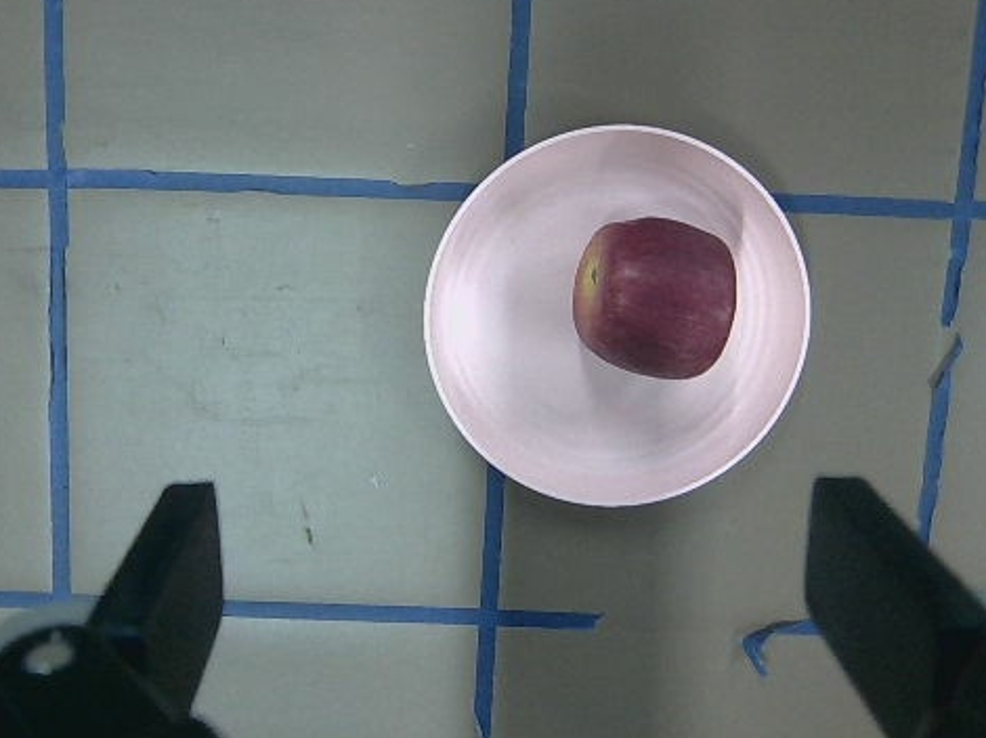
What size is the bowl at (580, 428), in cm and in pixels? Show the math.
Real size ~ 19.5 cm
Edge pixels: (424, 315), (808, 315)
Size in the image = 808 - 424 = 384 px
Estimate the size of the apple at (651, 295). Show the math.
Real size ~ 8.0 cm
Edge pixels: (574, 280), (733, 312)
Size in the image = sqrt((733 - 574)**2 + (312 - 280)**2) = 162 px
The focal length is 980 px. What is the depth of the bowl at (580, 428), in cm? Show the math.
Depth = focal length * real size / size in the image = 980 * 19.5 / 384 = 49.8 cm
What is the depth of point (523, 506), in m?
0.542
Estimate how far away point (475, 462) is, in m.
0.538
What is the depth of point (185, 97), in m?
0.510
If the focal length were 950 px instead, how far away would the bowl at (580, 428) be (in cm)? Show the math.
Depth = focal length * real size / size in the image = 950 * 19.5 / 384 = 48.2 cm
